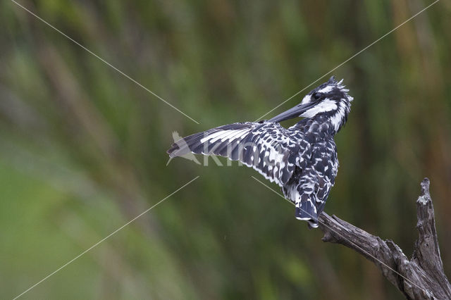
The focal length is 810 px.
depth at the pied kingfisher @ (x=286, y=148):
91 centimetres
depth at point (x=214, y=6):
108 centimetres
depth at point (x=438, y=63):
102 centimetres
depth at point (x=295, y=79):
105 centimetres
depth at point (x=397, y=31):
102 centimetres
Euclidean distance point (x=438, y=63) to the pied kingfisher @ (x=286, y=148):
26 centimetres
